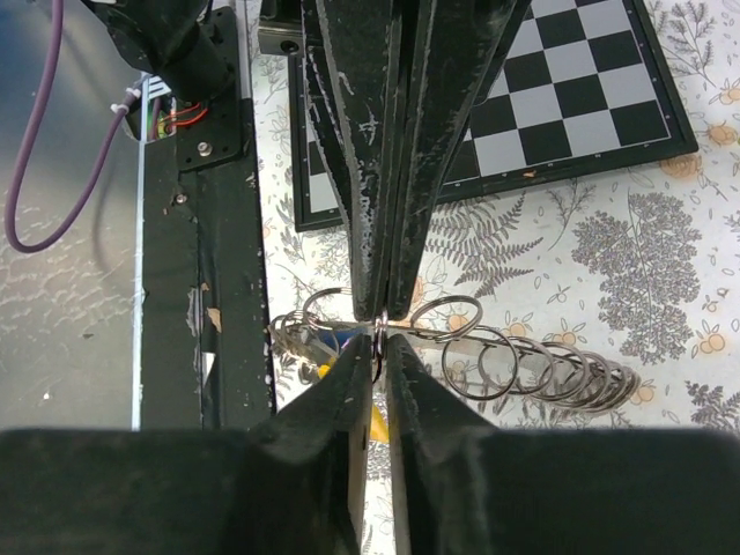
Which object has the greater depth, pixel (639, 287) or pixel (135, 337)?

Pixel (135, 337).

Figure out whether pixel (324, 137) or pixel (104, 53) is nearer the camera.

Pixel (324, 137).

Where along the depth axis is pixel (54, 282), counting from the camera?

0.501 m.

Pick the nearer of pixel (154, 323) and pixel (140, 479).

Pixel (140, 479).

